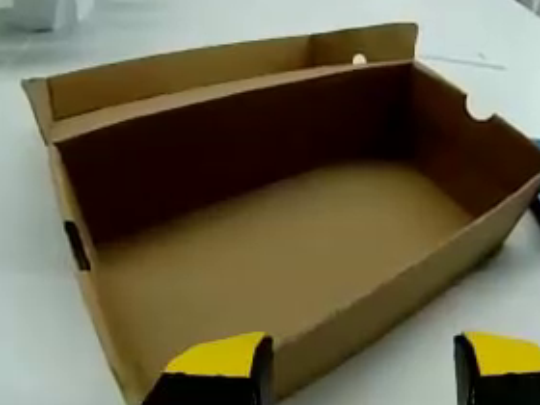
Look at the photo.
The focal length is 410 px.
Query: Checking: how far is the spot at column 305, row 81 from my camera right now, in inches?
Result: ~10.9 in
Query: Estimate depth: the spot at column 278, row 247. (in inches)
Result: ~11.0 in
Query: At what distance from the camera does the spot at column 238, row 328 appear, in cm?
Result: ~23.6 cm
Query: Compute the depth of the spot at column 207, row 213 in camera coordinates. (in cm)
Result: ~29.7 cm
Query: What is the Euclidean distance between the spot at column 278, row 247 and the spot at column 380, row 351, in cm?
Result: ~9.8 cm
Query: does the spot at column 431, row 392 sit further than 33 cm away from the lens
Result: no
